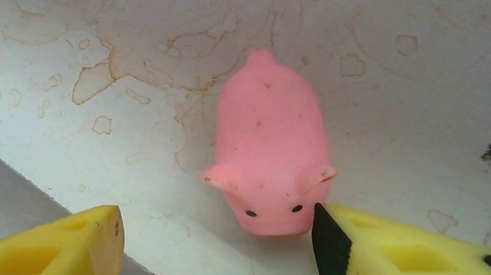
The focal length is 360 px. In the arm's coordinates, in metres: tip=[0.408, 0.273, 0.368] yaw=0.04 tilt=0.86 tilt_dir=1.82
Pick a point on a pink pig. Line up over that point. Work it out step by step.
Pink pig: at (270, 142)
Where the gripper would land: (231, 223)
Error right in the picture ≈ 0.016 m
Error up in the picture ≈ 0.020 m
Picture right, in the arm's axes = (cos(yaw), sin(yaw)) = (cos(0.04), sin(0.04)) = (0.999, 0.040)
Picture up, in the arm's axes = (-sin(yaw), cos(yaw)) = (-0.040, 0.999)
Move = error right × picture right + error up × picture up = 0.016 × (0.999, 0.040) + 0.020 × (-0.040, 0.999) = (0.015, 0.021) m
Target = tip + move = (0.408, 0.273) + (0.015, 0.021) = (0.423, 0.294) m
Distance to move = √(0.015² + 0.021²) = 0.026 m
Already lined up (within 0.02 m)? 0.026 ≥ 0.02, so no
